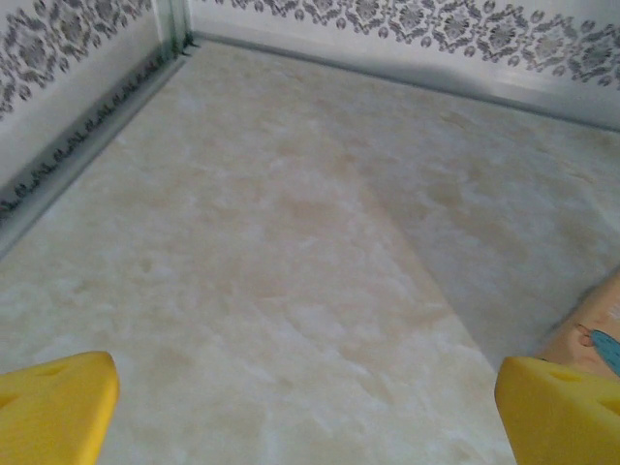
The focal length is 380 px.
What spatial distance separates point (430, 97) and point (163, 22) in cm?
39.7

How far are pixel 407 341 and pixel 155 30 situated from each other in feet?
1.783

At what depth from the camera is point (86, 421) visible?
0.083 metres

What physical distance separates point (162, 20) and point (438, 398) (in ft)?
1.943

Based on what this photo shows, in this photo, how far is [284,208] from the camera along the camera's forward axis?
36.3cm

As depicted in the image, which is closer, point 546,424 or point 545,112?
point 546,424

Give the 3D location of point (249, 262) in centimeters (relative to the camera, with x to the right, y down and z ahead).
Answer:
(-4.6, 2.2, 32.2)

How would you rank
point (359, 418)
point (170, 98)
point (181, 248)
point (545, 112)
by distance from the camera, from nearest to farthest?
point (359, 418), point (181, 248), point (170, 98), point (545, 112)

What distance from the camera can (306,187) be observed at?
1.258 feet

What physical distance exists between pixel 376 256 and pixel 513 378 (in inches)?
9.91

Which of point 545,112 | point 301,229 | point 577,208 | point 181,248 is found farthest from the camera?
point 545,112

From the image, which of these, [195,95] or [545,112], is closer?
[195,95]

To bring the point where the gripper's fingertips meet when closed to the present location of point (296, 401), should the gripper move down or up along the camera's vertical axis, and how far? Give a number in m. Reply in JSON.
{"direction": "down", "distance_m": 0.078}

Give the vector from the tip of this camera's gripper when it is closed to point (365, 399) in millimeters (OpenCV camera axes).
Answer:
(42, 79, 168)

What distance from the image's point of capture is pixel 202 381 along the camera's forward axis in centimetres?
25.9

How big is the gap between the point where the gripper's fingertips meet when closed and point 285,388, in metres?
0.182

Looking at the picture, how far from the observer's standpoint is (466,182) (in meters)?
0.410

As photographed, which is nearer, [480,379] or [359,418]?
[359,418]

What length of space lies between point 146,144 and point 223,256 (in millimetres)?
168

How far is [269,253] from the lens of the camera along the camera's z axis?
0.329 meters

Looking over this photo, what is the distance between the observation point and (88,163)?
1.271ft

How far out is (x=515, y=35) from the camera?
485mm

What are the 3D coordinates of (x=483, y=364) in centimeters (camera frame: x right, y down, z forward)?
(13.6, 9.7, 28.5)

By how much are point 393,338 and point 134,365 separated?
18.9cm

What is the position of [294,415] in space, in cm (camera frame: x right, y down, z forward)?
(-0.6, 11.9, 25.1)

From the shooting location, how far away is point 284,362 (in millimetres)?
272

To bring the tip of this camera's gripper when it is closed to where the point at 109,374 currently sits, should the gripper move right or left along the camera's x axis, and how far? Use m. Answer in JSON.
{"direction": "left", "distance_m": 0.048}
